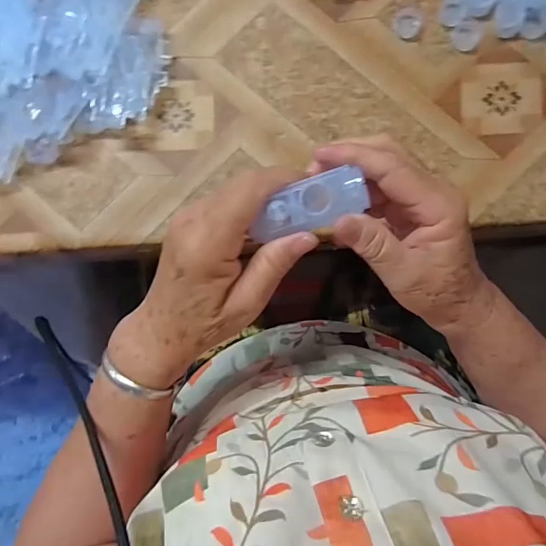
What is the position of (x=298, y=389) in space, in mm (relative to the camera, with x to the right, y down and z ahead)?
(19, 88, 310)

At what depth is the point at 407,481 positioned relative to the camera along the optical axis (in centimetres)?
21.4

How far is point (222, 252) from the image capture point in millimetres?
221

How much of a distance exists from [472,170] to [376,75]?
4.35 inches

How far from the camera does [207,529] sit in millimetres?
209

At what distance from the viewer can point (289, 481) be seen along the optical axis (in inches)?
8.66

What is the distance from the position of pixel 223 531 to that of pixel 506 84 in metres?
0.38

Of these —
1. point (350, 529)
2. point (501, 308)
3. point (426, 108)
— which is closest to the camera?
point (350, 529)

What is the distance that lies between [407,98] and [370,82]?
33 mm

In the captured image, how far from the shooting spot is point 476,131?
0.34 metres

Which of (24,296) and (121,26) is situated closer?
(121,26)

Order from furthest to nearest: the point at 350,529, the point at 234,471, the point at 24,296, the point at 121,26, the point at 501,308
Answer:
the point at 24,296
the point at 121,26
the point at 501,308
the point at 234,471
the point at 350,529

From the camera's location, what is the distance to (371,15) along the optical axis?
1.123 ft

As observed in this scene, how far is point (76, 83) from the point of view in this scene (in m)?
0.31

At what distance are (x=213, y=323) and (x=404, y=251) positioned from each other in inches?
4.65

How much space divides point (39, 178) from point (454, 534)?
0.38m

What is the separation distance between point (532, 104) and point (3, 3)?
424 millimetres

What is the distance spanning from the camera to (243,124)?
341 mm

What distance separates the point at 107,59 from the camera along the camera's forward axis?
0.31m

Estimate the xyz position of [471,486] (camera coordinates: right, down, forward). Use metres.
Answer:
(0.099, 0.107, 0.207)

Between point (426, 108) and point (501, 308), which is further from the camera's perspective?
point (426, 108)

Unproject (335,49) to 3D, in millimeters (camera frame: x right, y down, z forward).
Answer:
(52, -185, 341)

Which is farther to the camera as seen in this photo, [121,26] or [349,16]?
[349,16]
